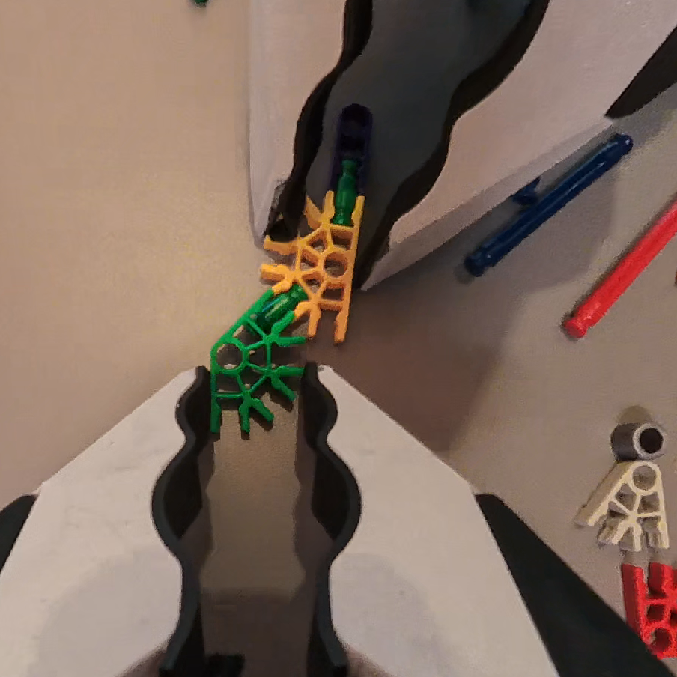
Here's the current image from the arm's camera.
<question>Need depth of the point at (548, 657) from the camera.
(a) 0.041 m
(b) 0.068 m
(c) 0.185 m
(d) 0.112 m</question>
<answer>b</answer>
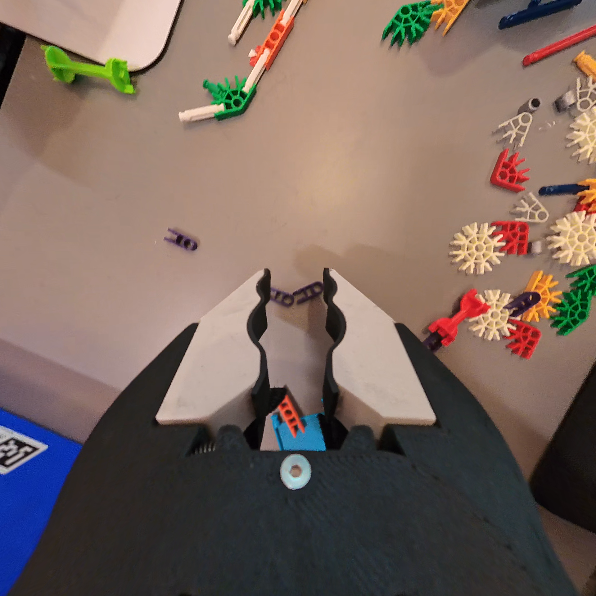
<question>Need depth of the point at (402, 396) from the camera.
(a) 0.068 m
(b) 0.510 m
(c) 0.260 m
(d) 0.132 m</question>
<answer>a</answer>
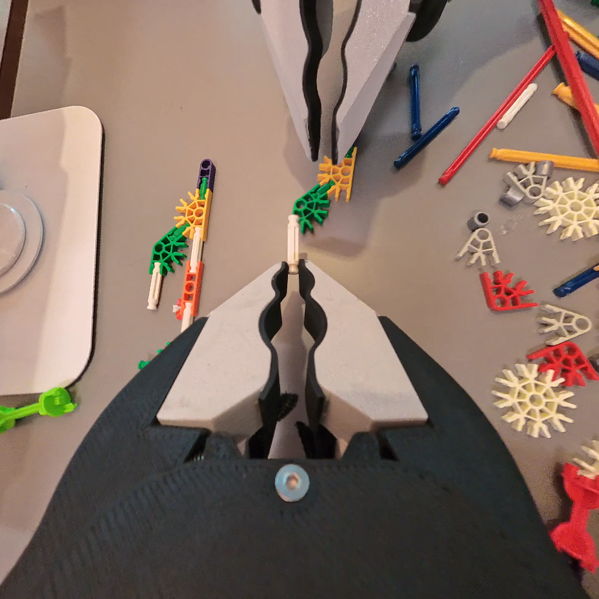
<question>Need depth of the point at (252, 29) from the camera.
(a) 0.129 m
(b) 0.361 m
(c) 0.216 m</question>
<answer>c</answer>
